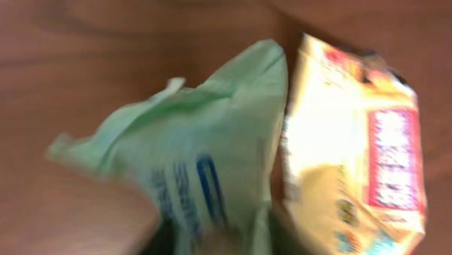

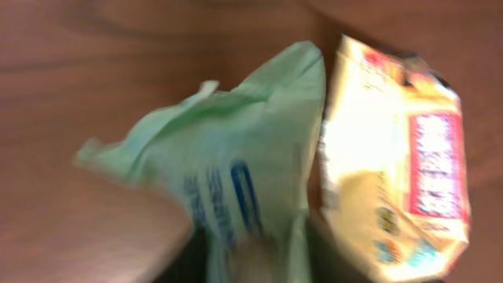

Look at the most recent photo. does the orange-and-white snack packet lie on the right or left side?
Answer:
right
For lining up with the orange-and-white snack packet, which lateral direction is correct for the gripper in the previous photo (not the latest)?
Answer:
right
